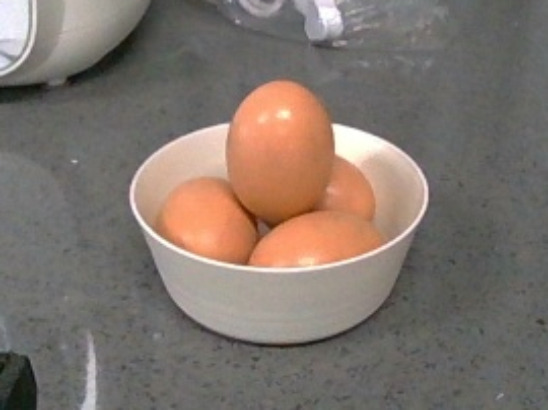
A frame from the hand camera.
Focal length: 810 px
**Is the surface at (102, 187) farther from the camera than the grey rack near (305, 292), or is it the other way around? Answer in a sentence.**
I'd need a view that shows the grey rack, and this one doesn't.

**Work out how far the surface at (301, 258) is from the surface at (439, 272). [cm] Tell me briefly.**
Just about 8.9 cm.

**At which pixel can you see a white bowl, and how far away, in cm?**
(279, 291), 29.0 cm

